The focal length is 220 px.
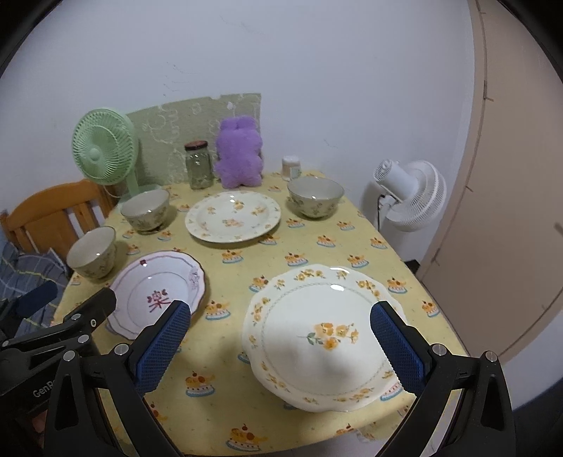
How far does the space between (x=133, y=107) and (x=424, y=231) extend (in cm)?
157.5

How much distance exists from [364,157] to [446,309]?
3.533 feet

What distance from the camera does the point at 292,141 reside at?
682 mm

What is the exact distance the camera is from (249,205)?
1.679 ft

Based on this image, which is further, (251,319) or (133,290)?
(133,290)

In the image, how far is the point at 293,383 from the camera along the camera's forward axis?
207mm

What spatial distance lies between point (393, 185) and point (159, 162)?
79.7 centimetres

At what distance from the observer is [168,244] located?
415 millimetres

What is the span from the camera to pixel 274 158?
704mm

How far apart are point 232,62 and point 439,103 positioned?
889 millimetres

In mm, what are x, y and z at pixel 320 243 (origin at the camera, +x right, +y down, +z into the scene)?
(80, 5, 425)

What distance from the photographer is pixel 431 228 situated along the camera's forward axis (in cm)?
113.2

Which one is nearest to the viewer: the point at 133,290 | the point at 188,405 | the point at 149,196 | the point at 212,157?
the point at 188,405

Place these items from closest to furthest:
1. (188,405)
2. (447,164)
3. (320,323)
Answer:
(188,405) < (320,323) < (447,164)

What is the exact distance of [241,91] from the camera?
0.54m

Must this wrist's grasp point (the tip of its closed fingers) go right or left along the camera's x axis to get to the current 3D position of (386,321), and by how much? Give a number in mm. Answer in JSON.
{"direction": "right", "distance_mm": 49}

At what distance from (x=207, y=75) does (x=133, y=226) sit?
1.592 feet

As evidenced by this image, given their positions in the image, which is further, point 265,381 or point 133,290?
point 133,290

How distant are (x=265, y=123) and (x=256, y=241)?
16.74 inches

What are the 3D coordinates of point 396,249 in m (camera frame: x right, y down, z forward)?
(0.707, 0.051, 1.190)

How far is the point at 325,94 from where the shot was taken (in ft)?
1.94

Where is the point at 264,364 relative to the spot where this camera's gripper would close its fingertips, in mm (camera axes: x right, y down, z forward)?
(-19, 103, 86)

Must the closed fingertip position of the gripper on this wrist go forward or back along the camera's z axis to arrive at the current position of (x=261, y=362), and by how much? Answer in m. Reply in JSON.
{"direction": "forward", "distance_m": 0.087}

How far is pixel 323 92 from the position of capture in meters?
0.59

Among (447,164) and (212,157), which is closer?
(212,157)

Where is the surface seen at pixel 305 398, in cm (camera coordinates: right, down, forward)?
(2.7, 16.5, 18.2)

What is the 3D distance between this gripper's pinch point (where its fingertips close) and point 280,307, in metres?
0.17
